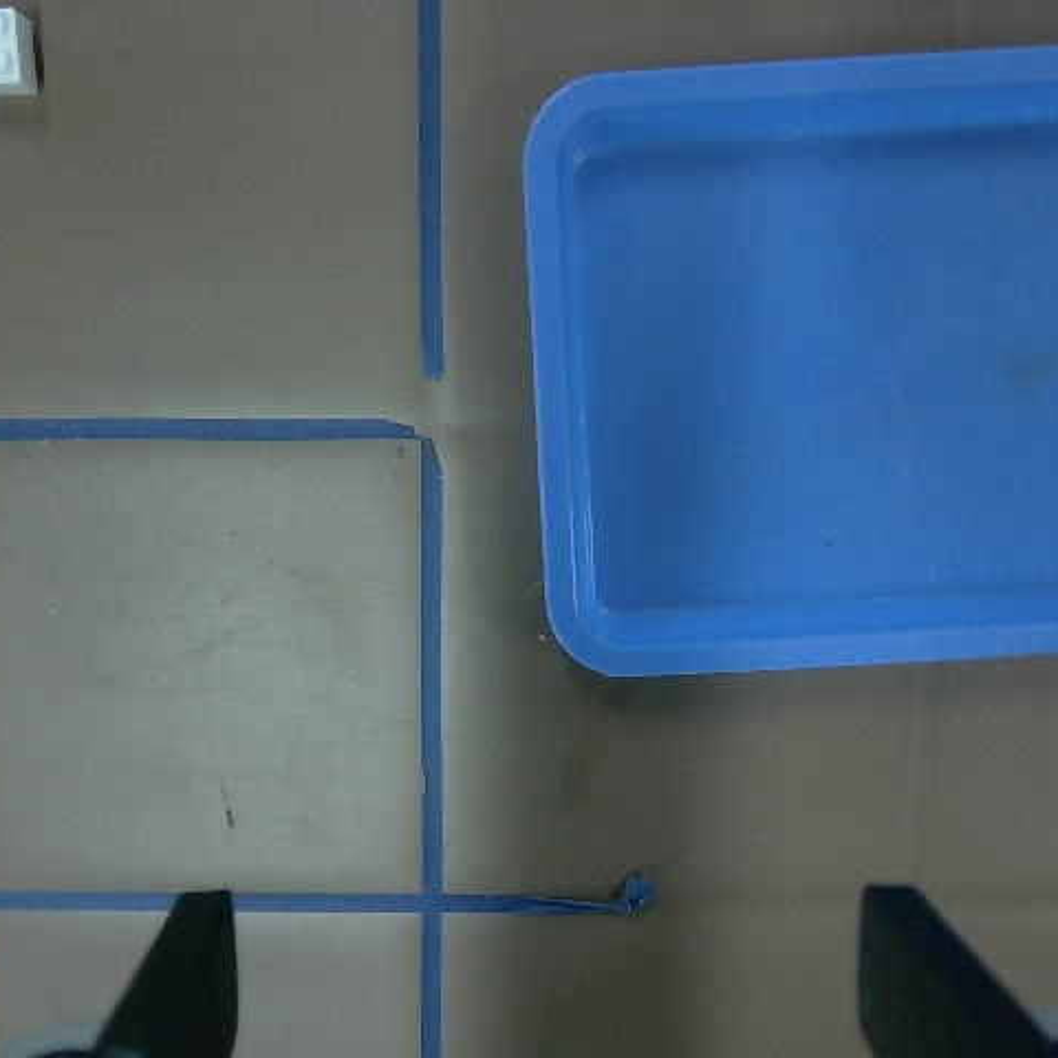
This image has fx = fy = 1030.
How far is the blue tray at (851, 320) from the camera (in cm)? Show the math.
Real span ≈ 25.8 cm
Opposite edges: (845, 60), (876, 661)
Span in the image = √((876 − 845)² + (661 − 60)²) = 602 px
Depth = focal length × real span ÷ span in the image = 1030 × 25.8 ÷ 602 = 44.1 cm
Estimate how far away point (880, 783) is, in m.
0.51
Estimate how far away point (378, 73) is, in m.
0.45
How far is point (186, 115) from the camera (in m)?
0.45
